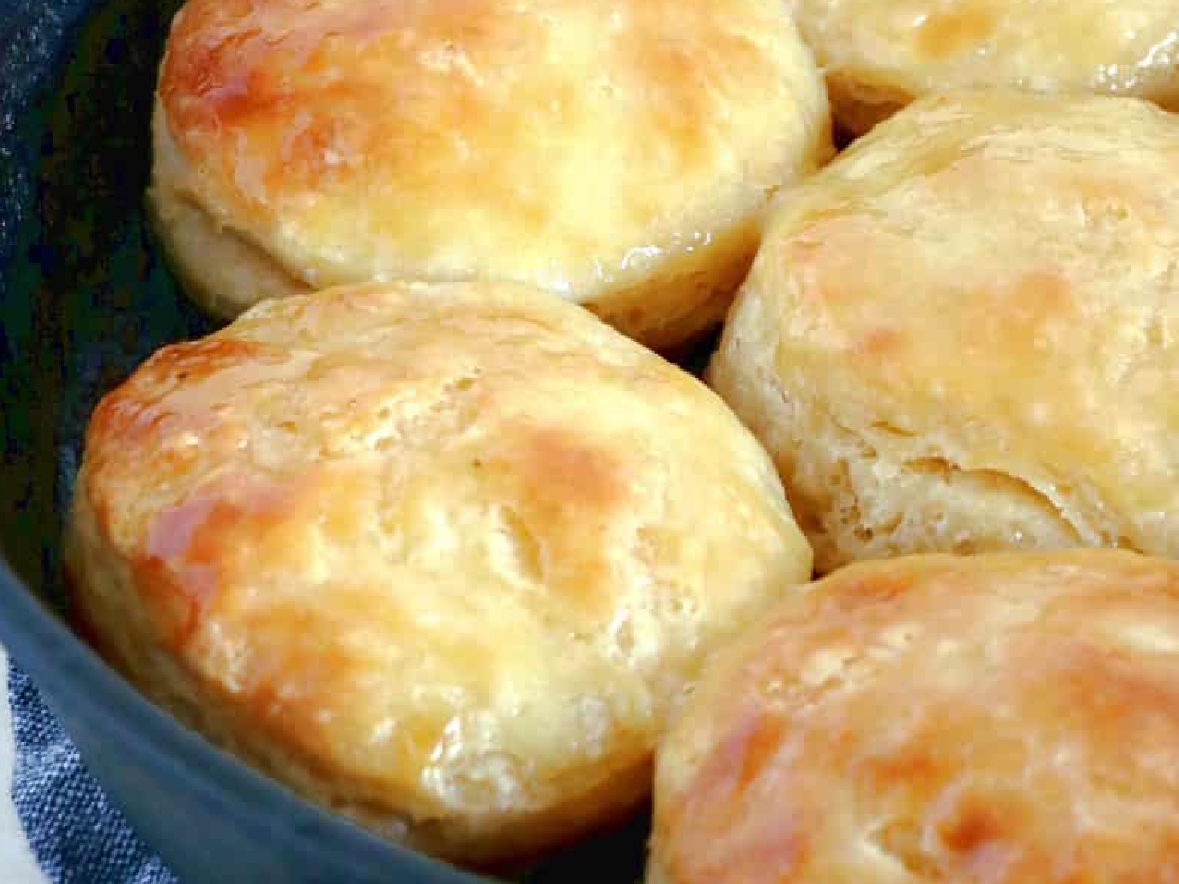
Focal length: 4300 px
Depth reading at the biscuit near <427, 556>? Tell me briefly.
Answer:
The biscuit near <427, 556> sits about 423 millimeters away.
Give me the width of the biscuit near <427, 556>, please. Tell me briefly.
Answer:
Probably around 72 millimeters.
